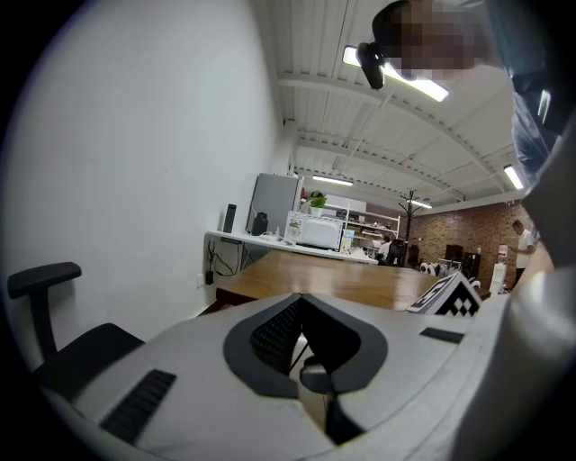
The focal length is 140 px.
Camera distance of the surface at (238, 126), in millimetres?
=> That's 879 millimetres.
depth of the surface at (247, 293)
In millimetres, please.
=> Around 230 millimetres.
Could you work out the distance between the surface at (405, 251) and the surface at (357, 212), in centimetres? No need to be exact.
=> It comes to 211 centimetres.
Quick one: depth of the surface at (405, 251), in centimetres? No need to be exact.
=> It's roughly 158 centimetres from the lens.
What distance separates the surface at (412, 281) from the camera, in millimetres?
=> About 466 millimetres from the camera.
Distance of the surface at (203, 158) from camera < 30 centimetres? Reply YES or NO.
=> NO
